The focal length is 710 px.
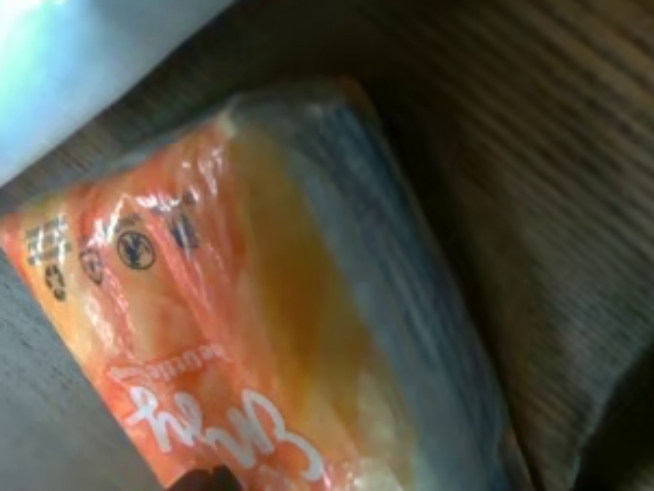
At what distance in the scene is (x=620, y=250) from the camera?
7.7 cm

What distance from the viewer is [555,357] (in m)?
0.088

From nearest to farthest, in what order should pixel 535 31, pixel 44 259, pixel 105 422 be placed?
pixel 535 31
pixel 44 259
pixel 105 422

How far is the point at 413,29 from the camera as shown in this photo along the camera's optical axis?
78 millimetres

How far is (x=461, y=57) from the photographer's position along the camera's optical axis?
0.076 m

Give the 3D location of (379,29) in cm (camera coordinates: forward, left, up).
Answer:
(8.0, -0.6, 2.5)

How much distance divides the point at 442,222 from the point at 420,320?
0.044ft

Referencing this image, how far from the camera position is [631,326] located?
8.0cm

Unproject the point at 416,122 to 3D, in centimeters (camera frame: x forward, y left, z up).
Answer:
(8.3, -1.1, 1.4)

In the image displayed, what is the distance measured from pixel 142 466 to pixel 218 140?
11.0 cm

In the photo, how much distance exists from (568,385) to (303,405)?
1.36 inches

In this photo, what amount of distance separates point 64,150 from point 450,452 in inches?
3.19

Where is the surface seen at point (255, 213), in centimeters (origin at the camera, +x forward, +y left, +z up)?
(7.7, 0.7, 0.3)

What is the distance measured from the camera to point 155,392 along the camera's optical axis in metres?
0.098

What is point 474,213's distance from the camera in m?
0.085

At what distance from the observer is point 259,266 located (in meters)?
0.079

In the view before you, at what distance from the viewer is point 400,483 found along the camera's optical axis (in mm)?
83

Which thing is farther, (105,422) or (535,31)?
(105,422)

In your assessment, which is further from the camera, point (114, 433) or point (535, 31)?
point (114, 433)

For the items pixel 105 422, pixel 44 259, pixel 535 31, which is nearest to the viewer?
pixel 535 31
